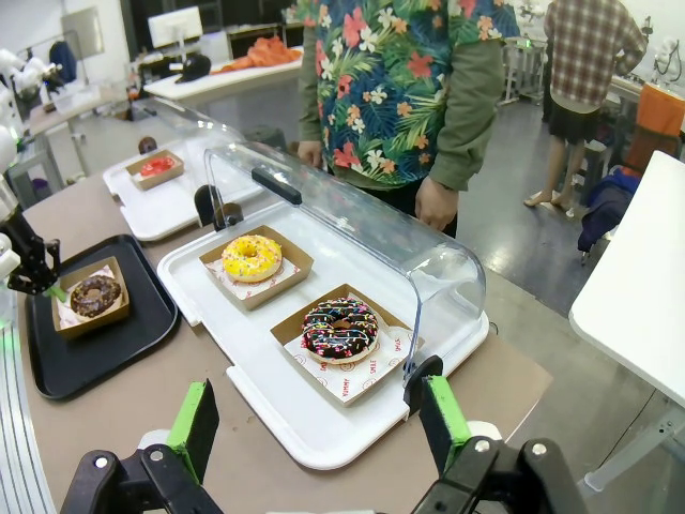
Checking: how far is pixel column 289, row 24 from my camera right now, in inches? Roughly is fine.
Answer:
165 in
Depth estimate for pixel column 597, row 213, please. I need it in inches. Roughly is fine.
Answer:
64 in
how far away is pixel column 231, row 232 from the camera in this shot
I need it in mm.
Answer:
669 mm
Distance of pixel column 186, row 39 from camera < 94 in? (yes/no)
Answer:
no
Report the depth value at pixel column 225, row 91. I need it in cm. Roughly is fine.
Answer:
172 cm
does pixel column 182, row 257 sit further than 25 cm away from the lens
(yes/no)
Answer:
yes
